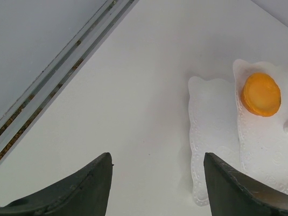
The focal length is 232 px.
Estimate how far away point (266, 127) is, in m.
0.329
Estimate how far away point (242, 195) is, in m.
0.081
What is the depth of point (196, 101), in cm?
45.2
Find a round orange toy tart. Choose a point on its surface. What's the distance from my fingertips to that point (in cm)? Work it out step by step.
Where the fingertips would meet: at (158, 158), depth ≈ 14.9 cm
Round orange toy tart: at (260, 93), depth ≈ 30.4 cm
Ahead = object depth - fingertip depth = 30.4 - 14.9 = 15.5 cm
Right of the fingertips ≈ 13.4 cm
Down from the fingertips ≈ -6.6 cm
Distance = √(ahead² + right² + down²) = √(15.5² + 13.4² + (-6.6)²) = 21.5 cm
